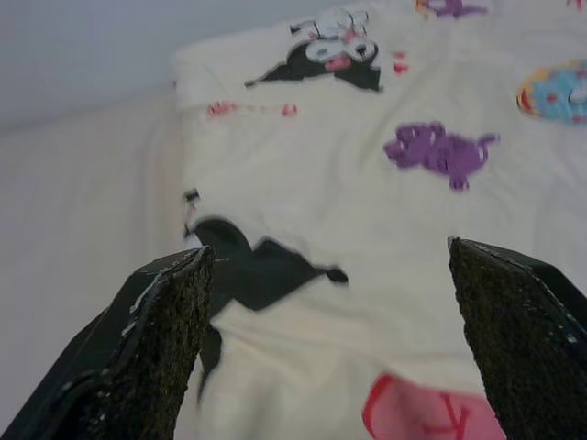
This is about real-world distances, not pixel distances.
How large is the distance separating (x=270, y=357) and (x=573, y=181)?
0.311m

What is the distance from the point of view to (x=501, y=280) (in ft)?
0.260

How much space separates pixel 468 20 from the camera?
0.594 m

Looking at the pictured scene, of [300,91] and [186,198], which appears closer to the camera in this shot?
[186,198]

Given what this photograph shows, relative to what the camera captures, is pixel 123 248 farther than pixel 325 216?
Yes

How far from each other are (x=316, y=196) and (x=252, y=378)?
18.5 cm

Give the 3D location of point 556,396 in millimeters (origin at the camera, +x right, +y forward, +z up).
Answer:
(43, 61, -29)

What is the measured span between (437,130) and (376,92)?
0.116 m

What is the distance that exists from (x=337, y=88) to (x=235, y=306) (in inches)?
13.72

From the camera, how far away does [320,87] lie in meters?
0.522

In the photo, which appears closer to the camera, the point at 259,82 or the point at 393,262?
the point at 393,262

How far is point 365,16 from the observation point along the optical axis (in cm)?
64.7

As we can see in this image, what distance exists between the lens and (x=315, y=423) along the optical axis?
23.0 cm

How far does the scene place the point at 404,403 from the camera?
0.717 feet

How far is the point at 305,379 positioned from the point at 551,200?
0.865 ft

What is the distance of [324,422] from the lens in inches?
9.01

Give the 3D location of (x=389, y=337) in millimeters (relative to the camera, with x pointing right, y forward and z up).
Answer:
(64, 254, -81)

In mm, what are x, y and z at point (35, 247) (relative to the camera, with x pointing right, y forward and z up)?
(-330, 467, -36)

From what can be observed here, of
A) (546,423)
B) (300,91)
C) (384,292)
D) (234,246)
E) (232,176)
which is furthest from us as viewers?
(300,91)

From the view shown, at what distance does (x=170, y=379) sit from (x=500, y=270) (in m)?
0.072

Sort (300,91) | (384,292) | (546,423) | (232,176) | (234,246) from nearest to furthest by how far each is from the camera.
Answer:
(546,423) → (384,292) → (234,246) → (232,176) → (300,91)

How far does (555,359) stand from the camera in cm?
6.1

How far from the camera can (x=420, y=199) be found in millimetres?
349
